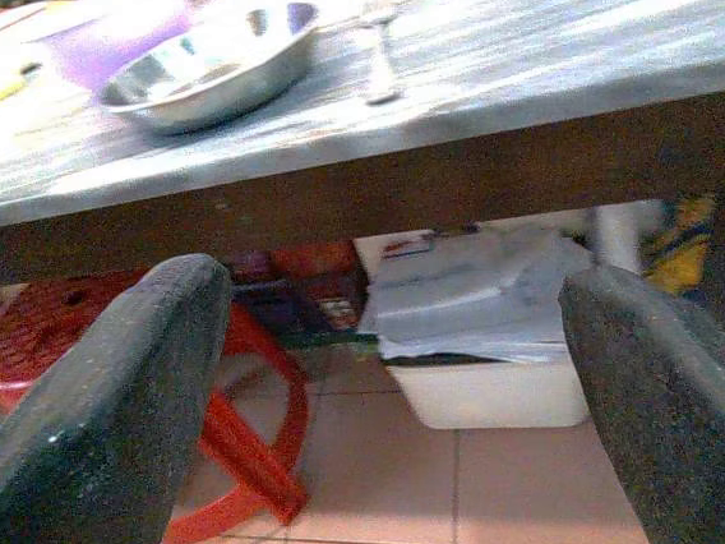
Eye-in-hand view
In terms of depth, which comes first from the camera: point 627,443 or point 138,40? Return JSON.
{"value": "point 627,443"}
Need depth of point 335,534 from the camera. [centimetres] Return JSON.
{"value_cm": 82.4}
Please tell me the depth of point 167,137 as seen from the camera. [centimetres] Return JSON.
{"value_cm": 31.5}
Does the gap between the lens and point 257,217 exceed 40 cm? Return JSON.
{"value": false}
